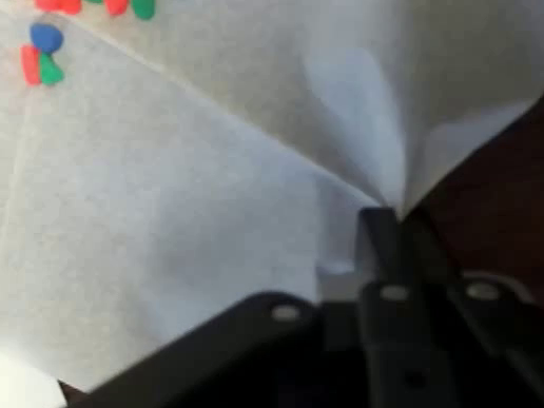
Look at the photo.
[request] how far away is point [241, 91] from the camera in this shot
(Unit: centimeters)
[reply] It's about 19.9 cm away.
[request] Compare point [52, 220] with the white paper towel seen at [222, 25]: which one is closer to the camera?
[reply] The white paper towel seen at [222, 25].
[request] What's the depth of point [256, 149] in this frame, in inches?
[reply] 8.1 in, roughly.
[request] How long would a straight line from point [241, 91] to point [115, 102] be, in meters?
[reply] About 0.035 m, straight-line.
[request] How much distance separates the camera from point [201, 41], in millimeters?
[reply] Looks like 193 mm.
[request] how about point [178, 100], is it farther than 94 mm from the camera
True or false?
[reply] True
